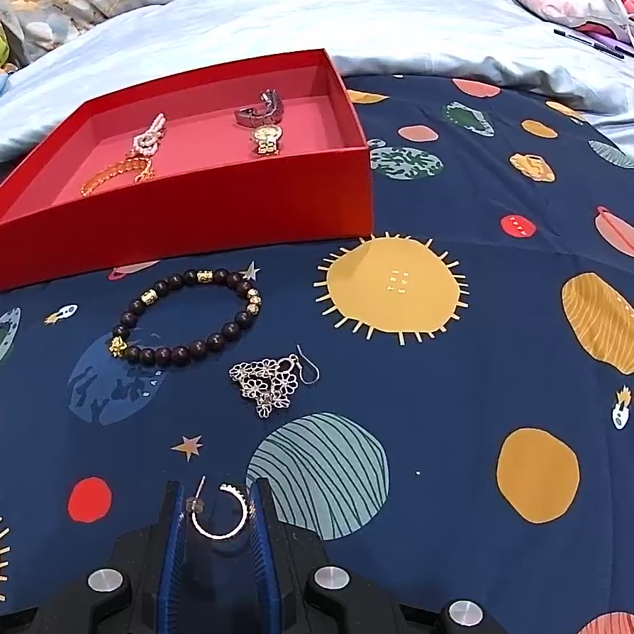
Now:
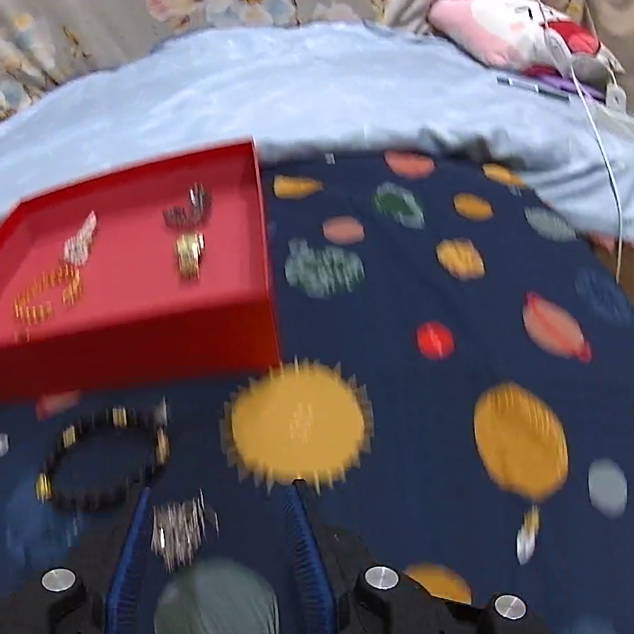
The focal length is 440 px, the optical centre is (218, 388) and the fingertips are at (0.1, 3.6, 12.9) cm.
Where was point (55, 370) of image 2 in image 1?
[131, 235]
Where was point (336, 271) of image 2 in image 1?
[415, 161]
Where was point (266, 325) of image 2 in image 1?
[362, 185]
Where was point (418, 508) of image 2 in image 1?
[516, 369]
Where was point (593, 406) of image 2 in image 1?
out of view
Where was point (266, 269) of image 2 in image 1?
[361, 133]
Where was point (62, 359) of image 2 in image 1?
[139, 221]
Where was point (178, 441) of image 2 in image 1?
[267, 297]
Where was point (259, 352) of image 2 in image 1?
[352, 216]
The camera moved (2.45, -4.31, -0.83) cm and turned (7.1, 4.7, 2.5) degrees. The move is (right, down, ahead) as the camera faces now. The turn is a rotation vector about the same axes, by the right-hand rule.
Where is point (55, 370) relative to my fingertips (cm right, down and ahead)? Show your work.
Same point in image 1: (131, 235)
Lens distortion: too large to triangulate
Depth ≈ 22.9 cm
Right of the camera ≈ -8.9 cm
Down from the camera ≈ -1.0 cm
Offset = (right, down, depth) - fingertips = (-8.9, -1.0, 22.9) - (0.1, 3.6, 12.9) = (-9.0, -4.6, 10.0) cm
Between the fingers? no
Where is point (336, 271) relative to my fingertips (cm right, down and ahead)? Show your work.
Same point in image 1: (415, 161)
Lens distortion: too large to triangulate
Depth ≈ 26.9 cm
Right of the camera ≈ 7.6 cm
Down from the camera ≈ -7.6 cm
Offset = (right, down, depth) - fingertips = (7.6, -7.6, 26.9) - (0.1, 3.6, 12.9) = (7.5, -11.2, 14.0) cm
Between the fingers? no
